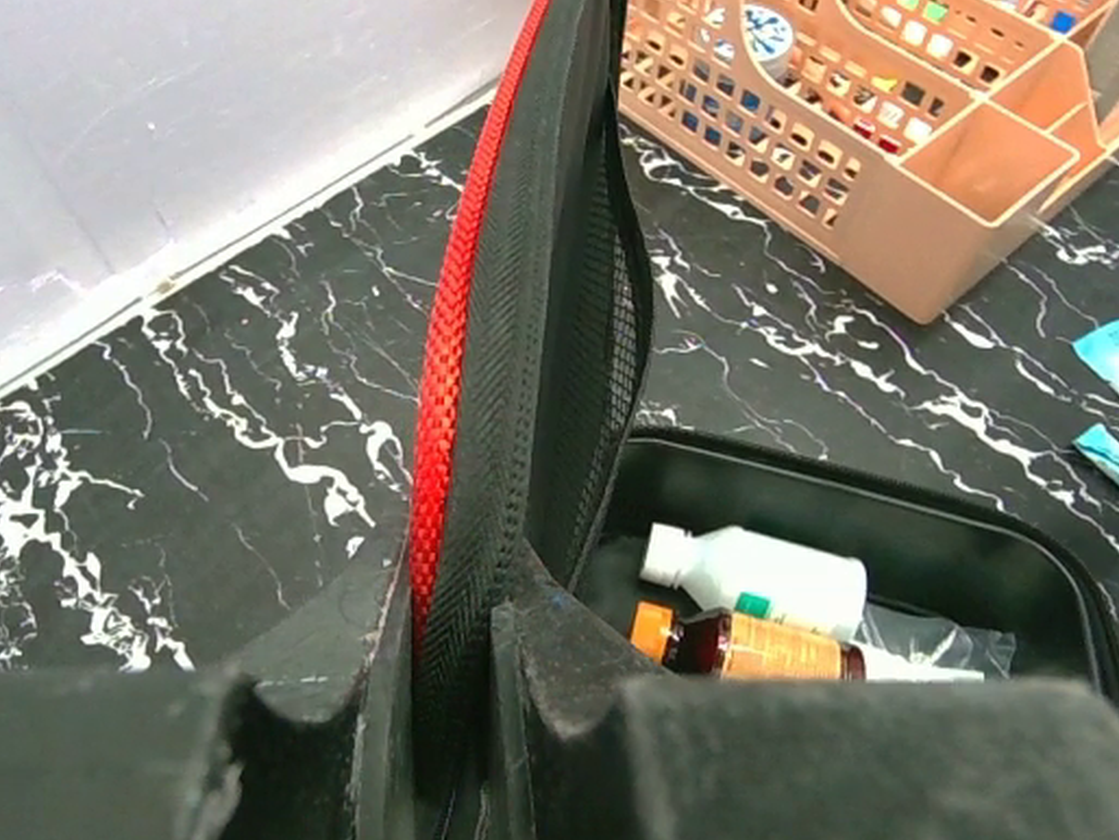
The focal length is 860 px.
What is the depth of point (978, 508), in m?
0.378
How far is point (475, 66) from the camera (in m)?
0.651
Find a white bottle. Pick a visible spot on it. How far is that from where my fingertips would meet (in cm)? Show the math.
Where the fingertips would meet: pixel (452, 532), depth ≈ 14.9 cm
White bottle: pixel (732, 569), depth ≈ 39.6 cm
Forward = object depth − fingertip depth = 39.6 − 14.9 = 24.7 cm
Right of the fingertips ≈ 12.7 cm
Down from the fingertips ≈ 4.9 cm
Straight-line distance = √(forward² + right² + down²) = √(24.7² + 12.7² + 4.9²) = 28.2 cm
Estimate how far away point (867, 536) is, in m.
0.399
